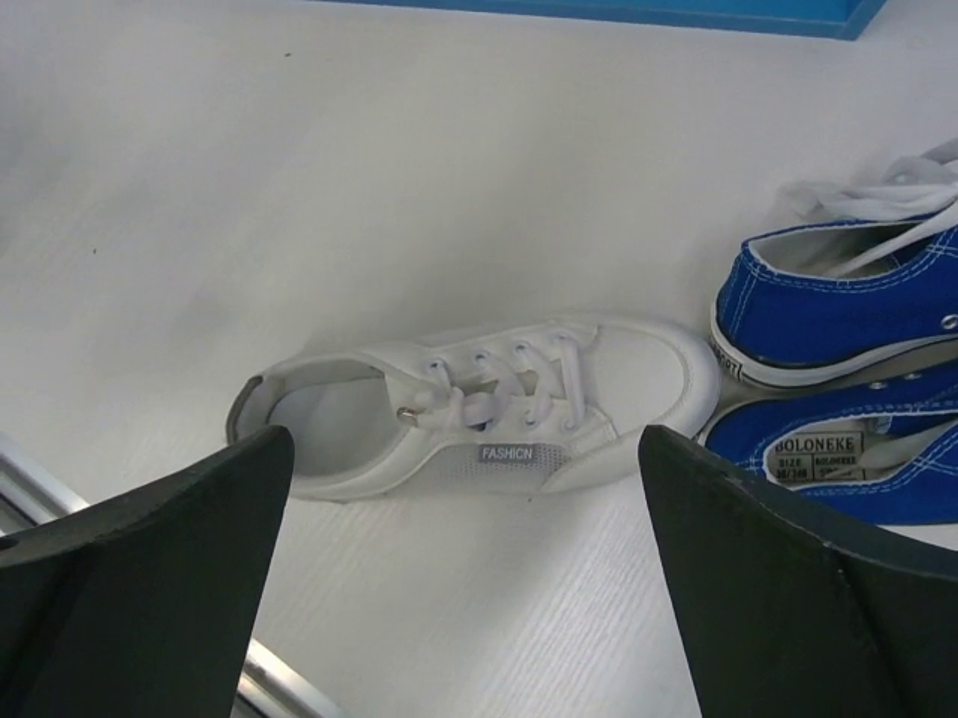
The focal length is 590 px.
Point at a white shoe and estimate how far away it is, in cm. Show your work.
Location: (533, 407)
Edge pixels: (229, 439), (718, 387)
Apparent size = sqrt((718 - 229)**2 + (439 - 387)**2) = 492 px
True size ~ 22.7 cm
Distance = focal length * true size / apparent size = 590 * 22.7 / 492 = 27.2 cm
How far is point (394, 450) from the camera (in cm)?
25.7
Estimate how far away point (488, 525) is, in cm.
31.4
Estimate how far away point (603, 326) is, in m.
0.28
